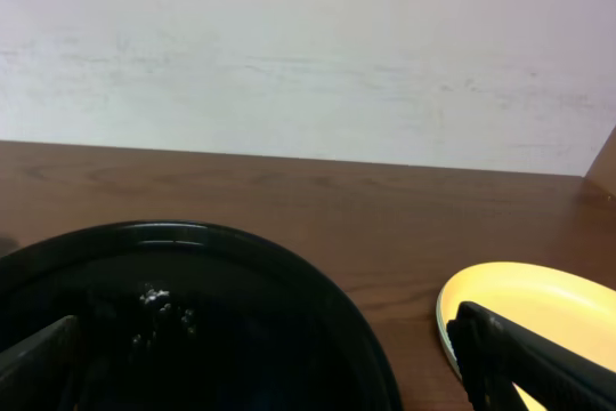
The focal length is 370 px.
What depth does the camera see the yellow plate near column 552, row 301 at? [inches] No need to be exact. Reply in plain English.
That's 13 inches.
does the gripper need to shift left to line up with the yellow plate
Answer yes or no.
no
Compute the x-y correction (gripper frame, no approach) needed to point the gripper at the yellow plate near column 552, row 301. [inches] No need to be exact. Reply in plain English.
Go 11 inches right and 6 inches down.
